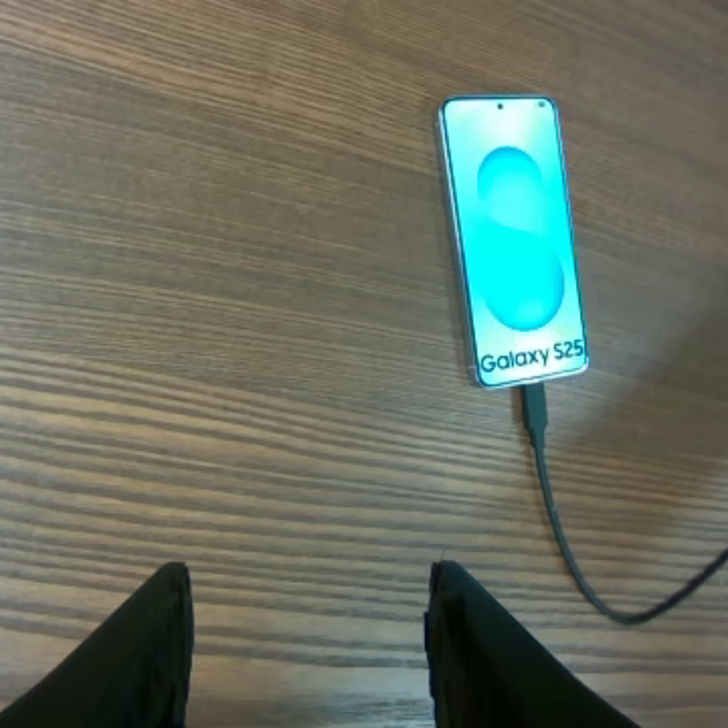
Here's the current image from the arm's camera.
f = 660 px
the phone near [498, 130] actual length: 0.15 metres
